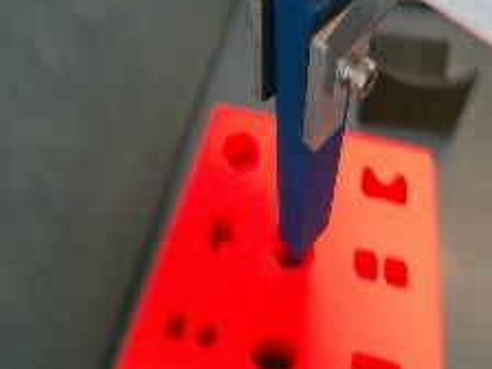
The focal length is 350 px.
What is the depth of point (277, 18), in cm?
12.6
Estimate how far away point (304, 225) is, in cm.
20.0
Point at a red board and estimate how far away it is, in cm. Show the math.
Pixel: (238, 341)
Endpoints: (158, 261), (439, 321)
Span in pixels = sqrt((439 - 158)**2 + (321 - 261)**2) = 287 px
Real span ~ 22.9 cm
Distance = focal length * real span / span in pixels = 350 * 22.9 / 287 = 27.9 cm
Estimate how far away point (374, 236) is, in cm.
30.0
